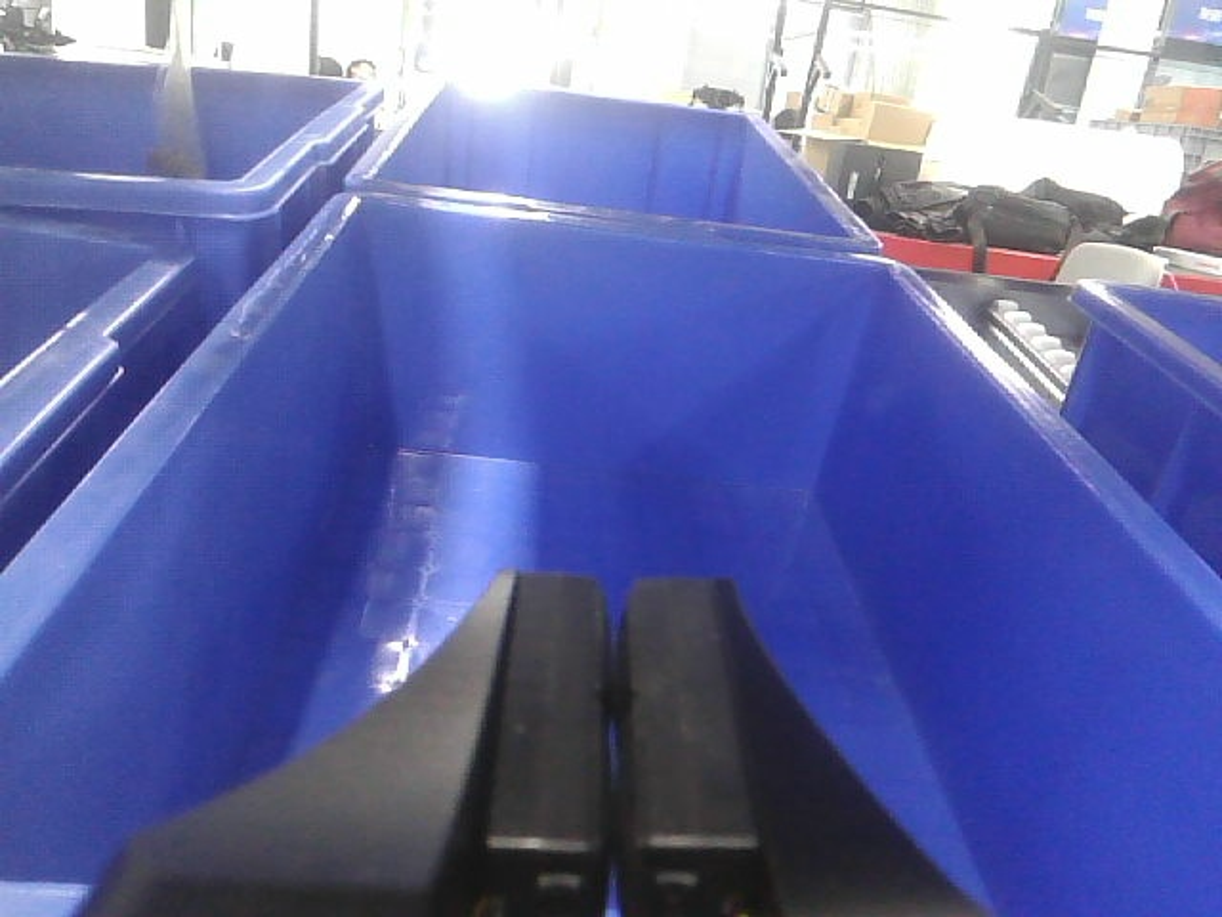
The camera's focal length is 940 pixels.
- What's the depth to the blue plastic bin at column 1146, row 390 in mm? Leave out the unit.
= 524
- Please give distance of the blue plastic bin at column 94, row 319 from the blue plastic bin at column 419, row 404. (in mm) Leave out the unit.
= 252
